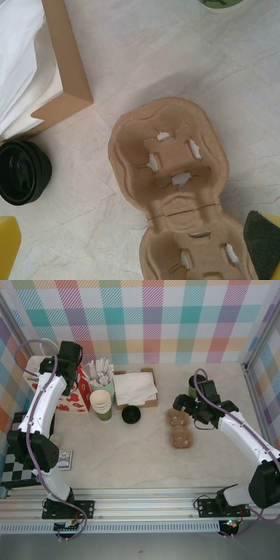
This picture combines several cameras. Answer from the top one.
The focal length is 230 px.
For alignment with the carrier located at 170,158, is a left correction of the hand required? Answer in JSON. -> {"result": false}
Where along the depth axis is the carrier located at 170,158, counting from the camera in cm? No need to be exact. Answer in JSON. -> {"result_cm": 26}
